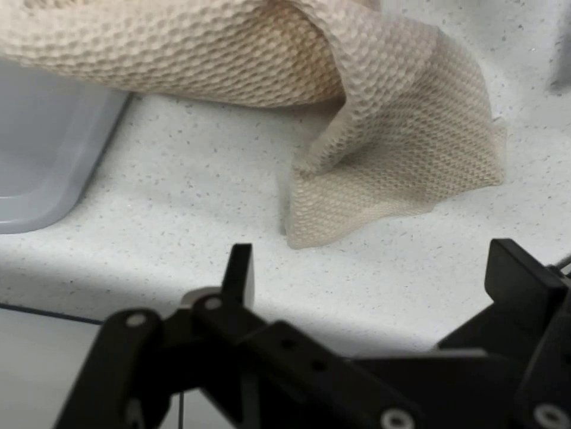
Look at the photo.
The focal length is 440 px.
### Which is nearer to us in this shot, the point at (507, 34) or the point at (279, 180)? Use a full sentence.
Looking at the point at (507, 34) and the point at (279, 180), what sits nearer the lens is the point at (507, 34).

### how far between the point at (451, 255) and the cream cloth at (398, 137)
Use a full sentence.
A straight line from the point at (451, 255) to the cream cloth at (398, 137) would be 18.3 centimeters long.

### Which lies at the greater depth: the point at (80, 217) or the cream cloth at (398, 137)? Use a full sentence.
Of the point at (80, 217) and the cream cloth at (398, 137), the more remote from the camera is the point at (80, 217).

### Order the point at (451, 255) and the point at (422, 48) by distance to the camera: which is closest? Use a full sentence.
Of the point at (451, 255) and the point at (422, 48), the camera is closer to the point at (422, 48).

### Does the point at (126, 294) sit beyond the 50 centimeters mark from the camera? Write 1 for yes and 0 for no.
0

